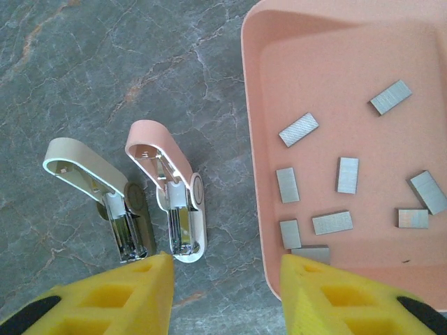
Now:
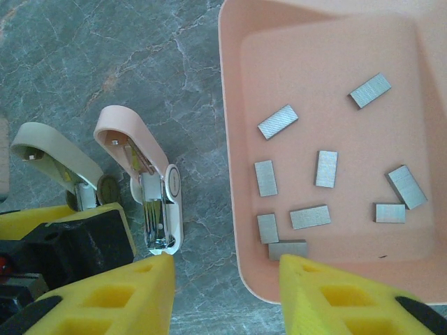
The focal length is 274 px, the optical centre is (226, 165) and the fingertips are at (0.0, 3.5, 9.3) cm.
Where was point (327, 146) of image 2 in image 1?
[348, 153]
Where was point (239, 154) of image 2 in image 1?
[261, 161]
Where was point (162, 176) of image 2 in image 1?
[187, 185]
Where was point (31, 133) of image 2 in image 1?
[61, 148]
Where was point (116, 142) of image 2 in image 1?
[146, 155]
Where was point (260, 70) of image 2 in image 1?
[280, 78]
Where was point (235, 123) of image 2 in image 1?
[257, 131]
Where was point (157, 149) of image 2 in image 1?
[182, 159]
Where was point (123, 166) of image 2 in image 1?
[151, 176]
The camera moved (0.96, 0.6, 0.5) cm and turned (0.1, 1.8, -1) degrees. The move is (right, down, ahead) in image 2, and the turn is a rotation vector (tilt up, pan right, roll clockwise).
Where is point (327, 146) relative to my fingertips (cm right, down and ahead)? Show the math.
In image 1: (348, 153)
Lens distortion: small
Without the rotation = (348, 153) rotated by (-0.1, -1.8, 1) degrees = (338, 156)
Parallax in x = 338 − 327 = 11 px
Pixels from centre = 338 − 226 = 112 px
Depth = (focal length × move right − pixels from centre × move ahead) ÷ parallax = (274 × 0.96 − 112 × 0.5) ÷ 11 = (263.04 − 56) ÷ 11 = 207.04 ÷ 11 = 18.8 cm
Right of the camera = (x − centre x) × depth ÷ focal length = (327 − 226) × 18.8 ÷ 274 = 6.9 cm
Down from the camera = (y − centre y) × depth ÷ focal length = (146 − 165) × 18.8 ÷ 274 = -1.3 cm
From the fingertips = (right, down, depth) − fingertips = (6.9, -1.3, 18.8) − (0.0, 3.5, 9.3) = (6.9, -4.8, 9.5) cm
If I closed now, would that point be between the fingertips? no
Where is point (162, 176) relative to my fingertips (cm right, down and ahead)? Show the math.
In image 1: (187, 185)
Lens distortion: small
Without the rotation = (187, 185) rotated by (-0.1, -1.8, 1) degrees = (178, 185)
Parallax in x = 178 − 162 = 16 px
Pixels from centre = 178 − 226 = -48 px
Depth = (focal length × move right − pixels from centre × move ahead) ÷ parallax = (274 × 0.96 − (-48) × 0.5) ÷ 16 = (263.04 − (-24)) ÷ 16 = 287.04 ÷ 16 = 17.9 cm
Right of the camera = (x − centre x) × depth ÷ focal length = (162 − 226) × 17.9 ÷ 274 = -4.2 cm
Down from the camera = (y − centre y) × depth ÷ focal length = (176 − 165) × 17.9 ÷ 274 = 0.7 cm
From the fingertips = (right, down, depth) − fingertips = (-4.2, 0.7, 17.9) − (0.0, 3.5, 9.3) = (-4.2, -2.8, 8.6) cm
If I closed now, would that point be between the fingertips? no
